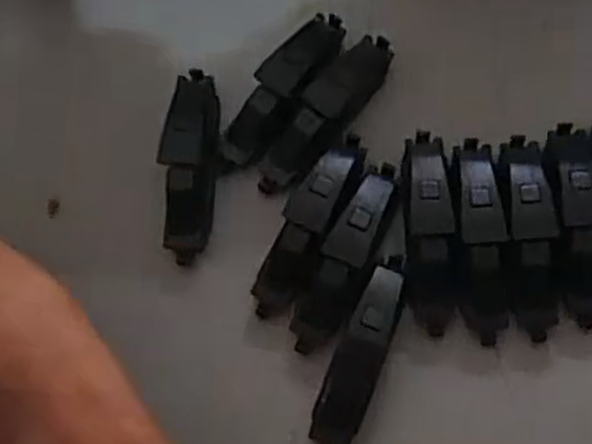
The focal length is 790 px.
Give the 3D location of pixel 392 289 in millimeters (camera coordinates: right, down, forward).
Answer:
(39, 27, 318)

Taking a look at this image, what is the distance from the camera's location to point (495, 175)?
0.32m

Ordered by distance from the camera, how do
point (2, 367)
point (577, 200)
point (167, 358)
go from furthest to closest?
point (167, 358) > point (577, 200) > point (2, 367)

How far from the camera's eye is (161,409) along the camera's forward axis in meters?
0.33

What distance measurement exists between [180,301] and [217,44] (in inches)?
4.61

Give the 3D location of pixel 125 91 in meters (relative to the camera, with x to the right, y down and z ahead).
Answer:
(-0.075, -0.058, 0.353)

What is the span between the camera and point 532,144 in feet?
1.06

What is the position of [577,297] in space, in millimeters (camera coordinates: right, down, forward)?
(111, 30, 308)

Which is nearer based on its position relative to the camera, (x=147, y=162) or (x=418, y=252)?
(x=418, y=252)

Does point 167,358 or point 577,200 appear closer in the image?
point 577,200

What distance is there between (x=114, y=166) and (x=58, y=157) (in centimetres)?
2.5

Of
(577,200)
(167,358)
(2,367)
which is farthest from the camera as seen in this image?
(167,358)

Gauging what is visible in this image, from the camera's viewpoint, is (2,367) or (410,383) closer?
(2,367)

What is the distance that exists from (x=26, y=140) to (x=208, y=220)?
0.296ft

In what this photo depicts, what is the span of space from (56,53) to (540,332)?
9.53 inches

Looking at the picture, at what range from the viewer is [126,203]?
35.0 cm

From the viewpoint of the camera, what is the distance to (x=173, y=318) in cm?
33.7

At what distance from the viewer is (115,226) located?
349 mm

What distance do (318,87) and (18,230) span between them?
0.469 feet

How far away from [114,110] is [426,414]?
186 mm

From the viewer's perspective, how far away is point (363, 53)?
1.101 ft

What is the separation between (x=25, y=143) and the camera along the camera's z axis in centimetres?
35.2

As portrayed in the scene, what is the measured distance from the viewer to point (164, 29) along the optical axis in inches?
14.24
